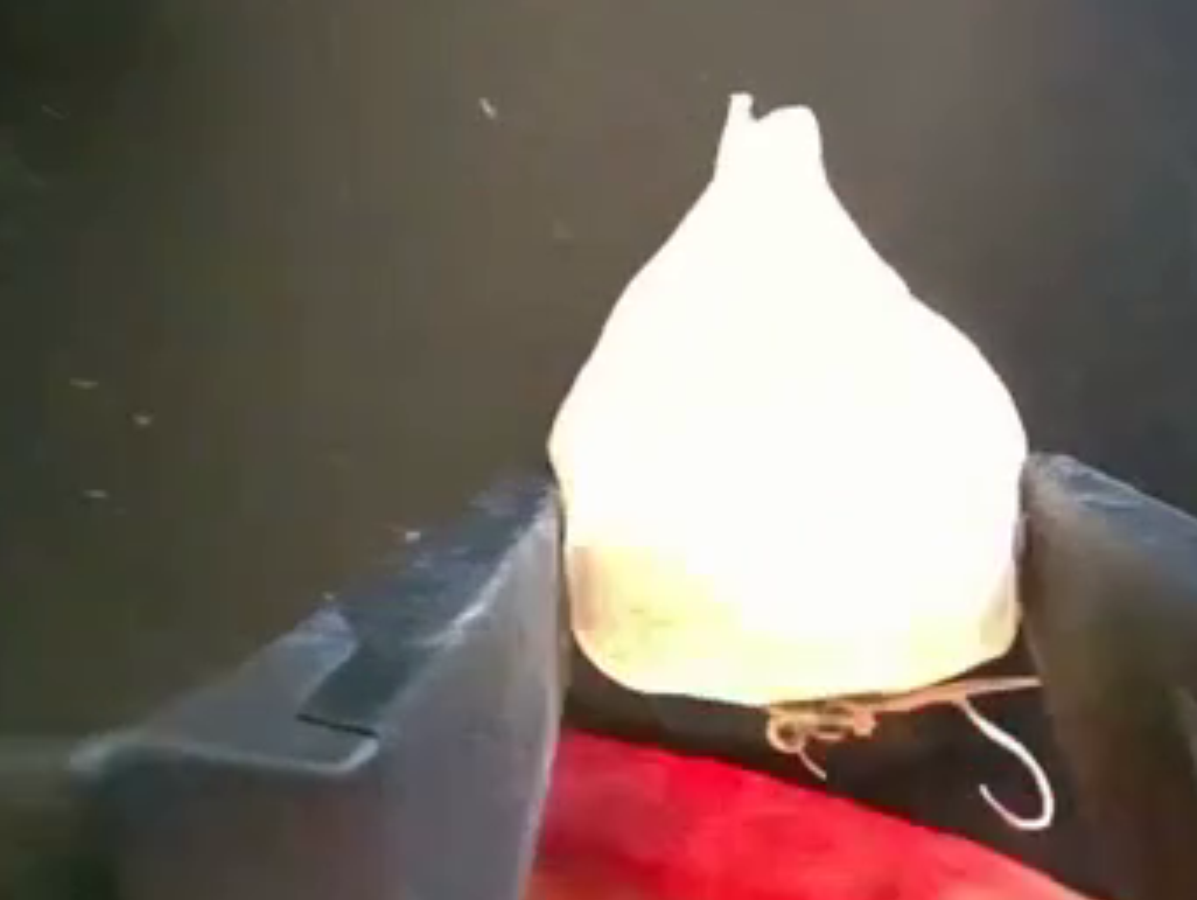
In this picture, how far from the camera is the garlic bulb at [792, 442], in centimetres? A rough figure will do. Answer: 10
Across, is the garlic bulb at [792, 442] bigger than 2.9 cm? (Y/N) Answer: Y.
